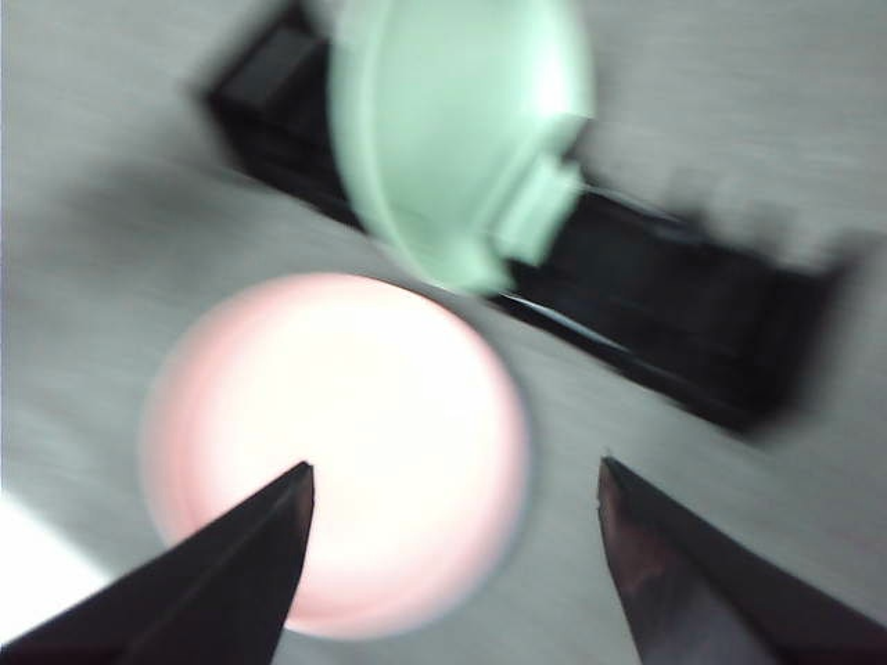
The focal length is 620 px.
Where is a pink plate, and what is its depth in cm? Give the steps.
Location: (334, 442)
Opposite edges: (183, 339), (499, 560)
Size in pixels = √((499 − 183)² + (560 − 339)²) = 386 px
Actual size ≈ 25.3 cm
Depth = focal length × actual size ÷ size in pixels = 620 × 25.3 ÷ 386 = 40.6 cm
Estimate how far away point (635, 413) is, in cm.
38.9
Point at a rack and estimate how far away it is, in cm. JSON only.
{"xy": [679, 317], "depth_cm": 38.8}
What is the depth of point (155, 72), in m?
0.520
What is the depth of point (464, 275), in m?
0.380
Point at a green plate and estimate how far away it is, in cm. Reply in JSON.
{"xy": [459, 130], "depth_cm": 37.1}
